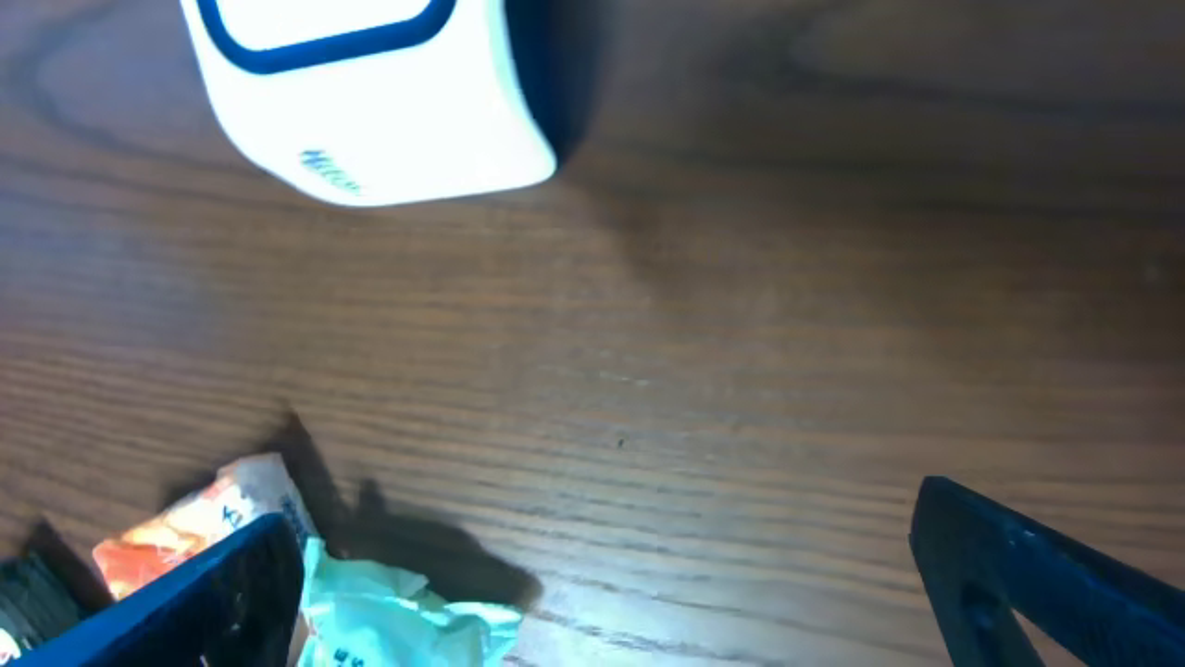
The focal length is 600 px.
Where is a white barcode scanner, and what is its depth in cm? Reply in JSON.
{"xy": [367, 100], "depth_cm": 15.4}
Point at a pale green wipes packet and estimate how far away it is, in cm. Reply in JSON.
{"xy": [384, 623], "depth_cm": 18.7}
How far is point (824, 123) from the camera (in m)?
0.185
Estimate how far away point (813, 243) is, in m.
0.186
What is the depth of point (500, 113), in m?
0.156
